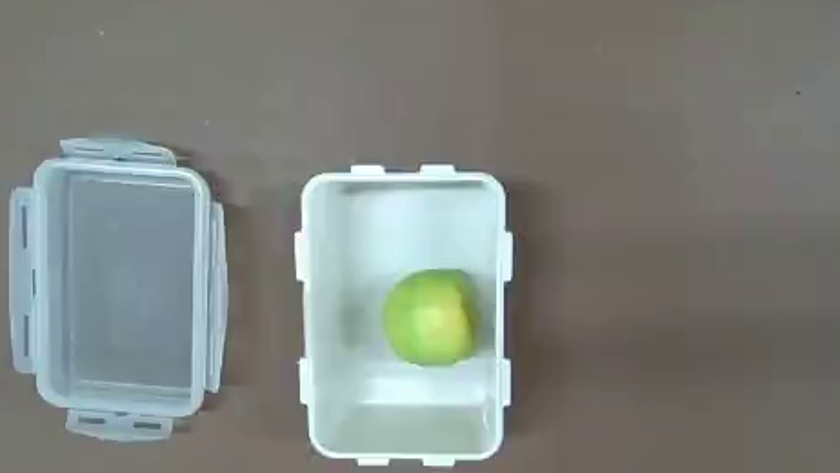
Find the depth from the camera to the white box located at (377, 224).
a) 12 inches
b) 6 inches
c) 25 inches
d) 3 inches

c) 25 inches

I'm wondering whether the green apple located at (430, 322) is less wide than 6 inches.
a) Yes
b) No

a) Yes

